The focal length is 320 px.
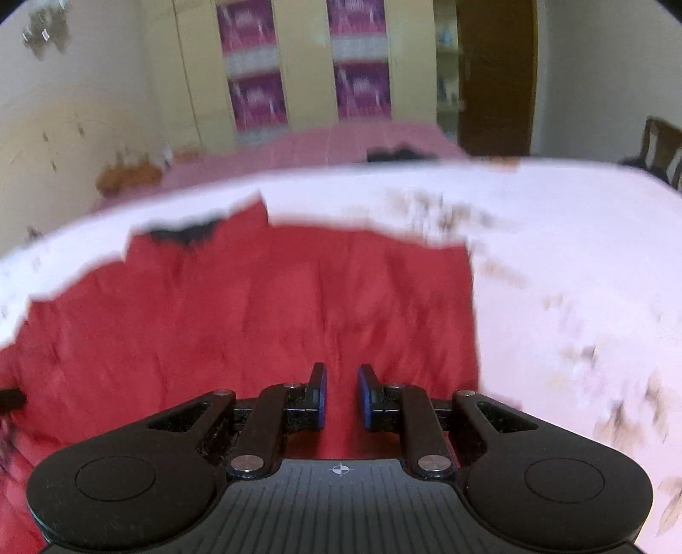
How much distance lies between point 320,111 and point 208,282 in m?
2.15

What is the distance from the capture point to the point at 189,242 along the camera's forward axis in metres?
0.34

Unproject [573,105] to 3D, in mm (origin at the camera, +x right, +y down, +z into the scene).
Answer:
(1915, -1589, 1784)

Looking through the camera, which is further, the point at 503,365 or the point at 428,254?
the point at 428,254

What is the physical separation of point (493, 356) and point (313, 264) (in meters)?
0.17

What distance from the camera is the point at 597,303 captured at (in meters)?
0.23

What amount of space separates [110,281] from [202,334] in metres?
0.17

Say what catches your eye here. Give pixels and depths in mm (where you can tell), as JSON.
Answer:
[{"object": "pink bed", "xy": [341, 140], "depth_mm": 1495}, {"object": "brown door", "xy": [494, 76], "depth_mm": 2084}, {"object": "wooden chair", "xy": [658, 144]}, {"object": "jacket", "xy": [277, 307], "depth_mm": 243}, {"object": "dark garment", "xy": [400, 155], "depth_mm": 999}]

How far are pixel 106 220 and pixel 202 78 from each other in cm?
198.9

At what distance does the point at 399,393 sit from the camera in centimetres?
9.8

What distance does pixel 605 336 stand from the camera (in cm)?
19.8

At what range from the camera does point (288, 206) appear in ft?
1.31

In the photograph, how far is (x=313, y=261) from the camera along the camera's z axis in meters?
0.28

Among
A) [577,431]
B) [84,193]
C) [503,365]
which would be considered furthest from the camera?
[84,193]

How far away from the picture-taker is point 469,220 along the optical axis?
34.3 cm

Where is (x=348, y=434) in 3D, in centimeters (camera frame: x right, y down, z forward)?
(0.2, 6.5, 13.8)

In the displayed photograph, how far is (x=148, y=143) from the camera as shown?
5.593ft

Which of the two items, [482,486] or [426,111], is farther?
[426,111]
